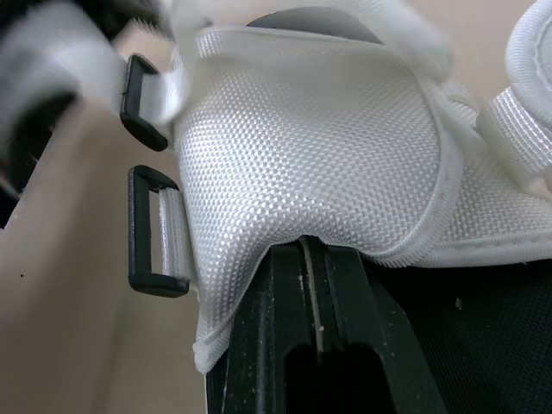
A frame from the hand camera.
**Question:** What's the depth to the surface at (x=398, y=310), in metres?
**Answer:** roughly 0.065 m

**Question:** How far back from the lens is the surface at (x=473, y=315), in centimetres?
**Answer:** roughly 8.7 cm

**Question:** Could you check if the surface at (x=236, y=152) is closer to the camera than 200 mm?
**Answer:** yes

